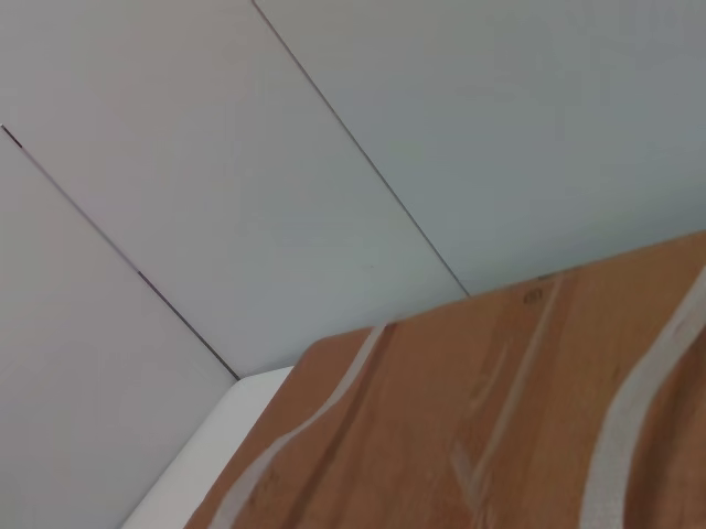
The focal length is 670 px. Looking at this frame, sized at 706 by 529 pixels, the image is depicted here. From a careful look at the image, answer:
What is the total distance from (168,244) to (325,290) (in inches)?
9.48

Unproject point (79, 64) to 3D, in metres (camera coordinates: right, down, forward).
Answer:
(-0.317, -0.228, 0.763)

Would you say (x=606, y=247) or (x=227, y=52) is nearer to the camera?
(x=606, y=247)

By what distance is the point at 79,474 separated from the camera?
911 millimetres

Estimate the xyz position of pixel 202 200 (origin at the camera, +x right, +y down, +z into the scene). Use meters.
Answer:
(-0.193, -0.080, 0.816)

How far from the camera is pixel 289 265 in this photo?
0.819m

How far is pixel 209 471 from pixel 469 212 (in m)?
0.502

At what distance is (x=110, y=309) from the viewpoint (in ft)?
3.104

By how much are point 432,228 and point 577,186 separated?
6.28 inches

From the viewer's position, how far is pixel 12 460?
862mm

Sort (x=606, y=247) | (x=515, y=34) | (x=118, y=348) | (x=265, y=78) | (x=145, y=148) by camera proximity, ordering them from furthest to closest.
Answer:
(x=118, y=348) → (x=145, y=148) → (x=265, y=78) → (x=606, y=247) → (x=515, y=34)

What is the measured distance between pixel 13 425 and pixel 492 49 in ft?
2.448

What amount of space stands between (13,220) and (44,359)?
0.187 m

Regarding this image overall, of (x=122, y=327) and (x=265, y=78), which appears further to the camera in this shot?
(x=122, y=327)

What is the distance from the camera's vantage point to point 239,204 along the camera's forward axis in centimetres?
79.0

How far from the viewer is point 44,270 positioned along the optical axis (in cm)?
90.0

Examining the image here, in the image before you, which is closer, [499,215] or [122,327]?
[499,215]

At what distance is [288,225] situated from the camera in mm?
775

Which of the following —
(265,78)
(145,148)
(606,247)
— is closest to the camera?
(606,247)

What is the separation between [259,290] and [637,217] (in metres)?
0.493

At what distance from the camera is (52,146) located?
0.874 m

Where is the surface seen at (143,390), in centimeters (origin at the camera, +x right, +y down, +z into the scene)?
(-31.2, 18.0, 97.0)

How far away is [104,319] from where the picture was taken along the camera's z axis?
94.0 centimetres
